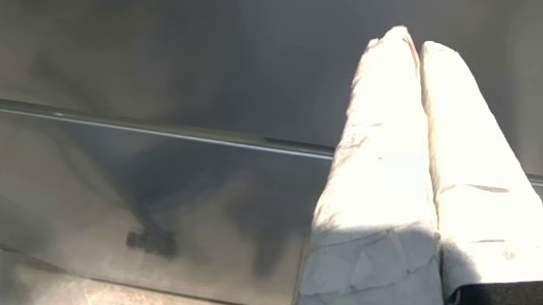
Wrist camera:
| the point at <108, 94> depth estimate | 0.39 m. |
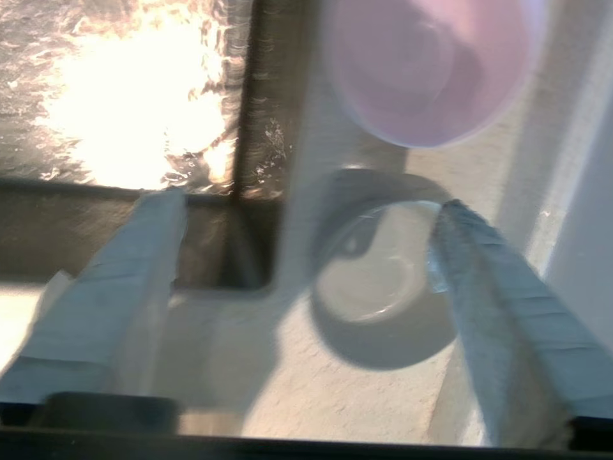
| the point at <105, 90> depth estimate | 0.43 m. |
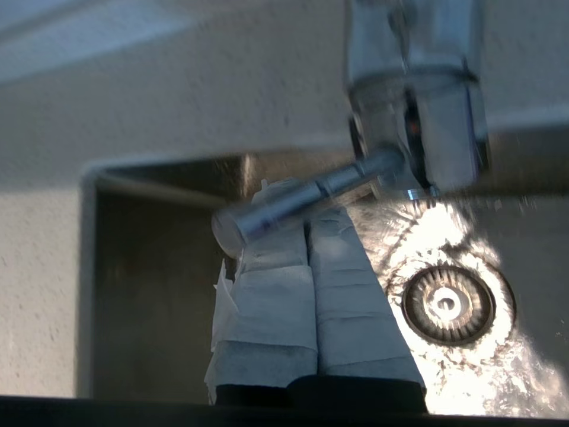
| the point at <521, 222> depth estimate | 0.36 m. |
